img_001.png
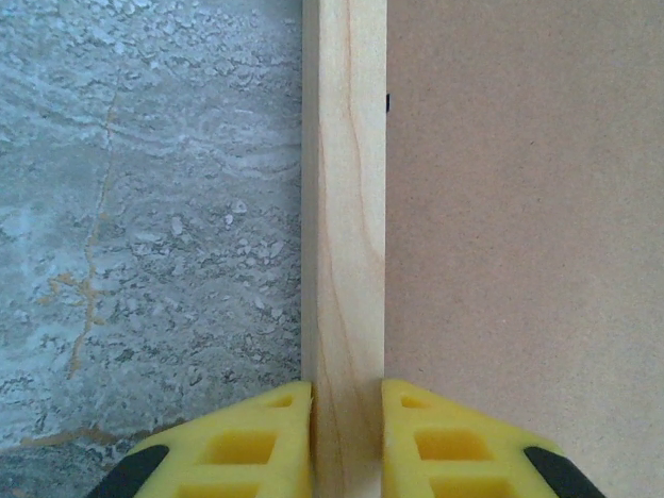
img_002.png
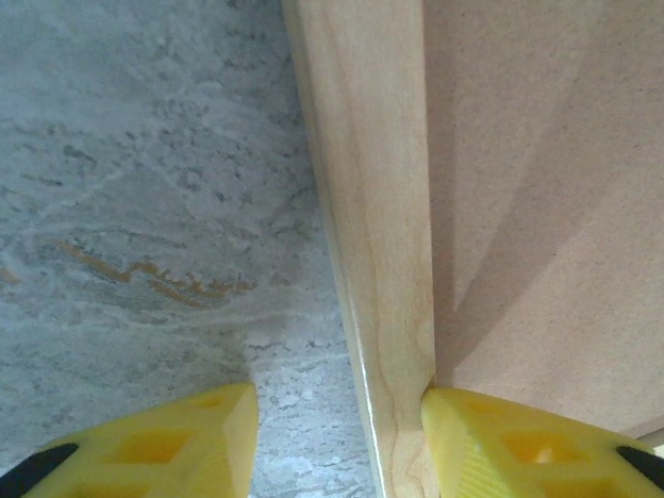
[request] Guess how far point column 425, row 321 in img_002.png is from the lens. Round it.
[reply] 9 cm
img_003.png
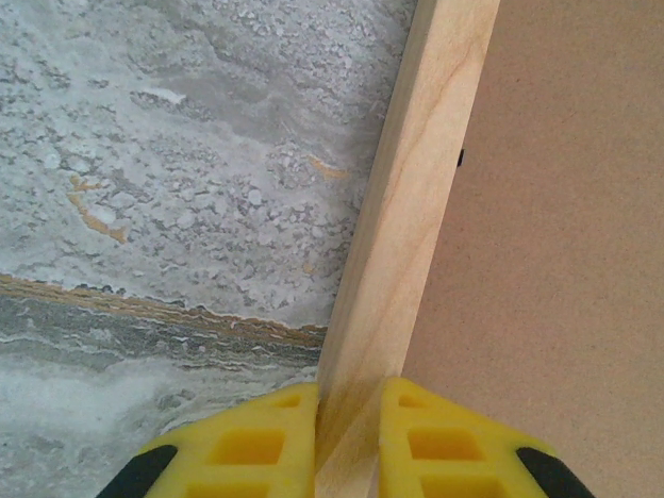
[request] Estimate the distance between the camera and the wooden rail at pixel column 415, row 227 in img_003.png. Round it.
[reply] 9 cm
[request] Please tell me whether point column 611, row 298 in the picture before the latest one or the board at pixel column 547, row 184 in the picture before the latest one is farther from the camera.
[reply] Point column 611, row 298 in the picture before the latest one
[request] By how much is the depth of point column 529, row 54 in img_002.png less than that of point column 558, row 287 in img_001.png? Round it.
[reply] 5 cm
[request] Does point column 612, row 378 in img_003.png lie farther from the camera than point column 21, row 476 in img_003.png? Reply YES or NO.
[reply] YES
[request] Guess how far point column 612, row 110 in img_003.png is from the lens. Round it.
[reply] 12 cm
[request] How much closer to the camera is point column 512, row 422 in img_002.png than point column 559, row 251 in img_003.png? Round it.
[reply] 4 cm
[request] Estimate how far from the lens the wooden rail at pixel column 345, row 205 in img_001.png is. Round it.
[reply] 8 cm
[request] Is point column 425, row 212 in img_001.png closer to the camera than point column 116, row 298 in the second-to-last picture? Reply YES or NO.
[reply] NO
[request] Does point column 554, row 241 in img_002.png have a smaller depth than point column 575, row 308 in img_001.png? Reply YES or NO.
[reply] YES
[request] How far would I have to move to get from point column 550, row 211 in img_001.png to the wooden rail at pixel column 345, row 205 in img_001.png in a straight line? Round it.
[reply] 7 cm
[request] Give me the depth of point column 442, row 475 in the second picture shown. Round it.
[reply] 8 cm
